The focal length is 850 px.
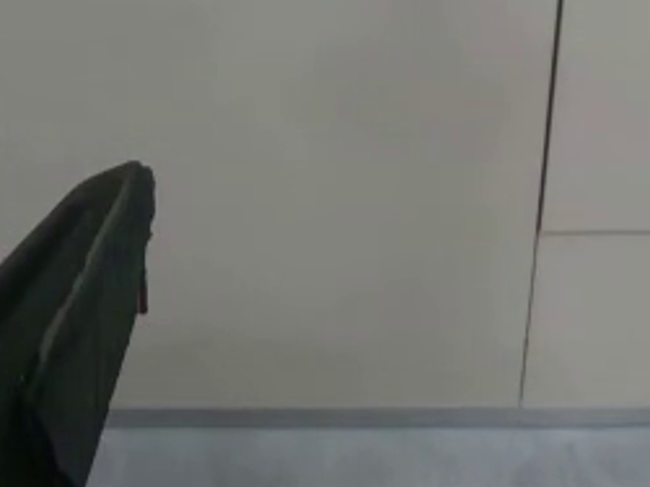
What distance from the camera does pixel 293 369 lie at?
670mm

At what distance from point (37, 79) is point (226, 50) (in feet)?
0.361

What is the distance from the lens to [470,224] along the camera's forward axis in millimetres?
523

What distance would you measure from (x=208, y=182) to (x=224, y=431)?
0.363 meters

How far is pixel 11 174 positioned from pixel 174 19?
16.9cm

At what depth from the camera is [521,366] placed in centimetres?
63.0

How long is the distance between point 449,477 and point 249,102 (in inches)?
17.21

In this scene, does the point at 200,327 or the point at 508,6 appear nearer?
the point at 508,6

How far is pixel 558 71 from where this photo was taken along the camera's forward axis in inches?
17.00

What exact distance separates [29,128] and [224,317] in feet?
0.637

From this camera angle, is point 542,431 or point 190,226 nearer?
point 190,226

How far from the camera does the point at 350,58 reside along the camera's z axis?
1.457ft

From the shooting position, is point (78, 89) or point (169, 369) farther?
point (169, 369)

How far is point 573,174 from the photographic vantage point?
1.586 ft

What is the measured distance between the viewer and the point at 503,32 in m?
0.420

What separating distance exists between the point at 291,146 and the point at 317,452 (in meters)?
0.389

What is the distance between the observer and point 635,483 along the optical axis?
0.702 meters

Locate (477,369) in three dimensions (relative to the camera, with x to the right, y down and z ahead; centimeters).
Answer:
(11.7, 9.5, 63.7)

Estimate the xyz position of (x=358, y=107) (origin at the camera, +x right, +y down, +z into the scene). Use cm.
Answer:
(1.9, -7.6, 46.7)

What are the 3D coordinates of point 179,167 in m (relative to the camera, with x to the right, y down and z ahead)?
(-0.085, -0.046, 0.517)

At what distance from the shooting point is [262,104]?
0.473m
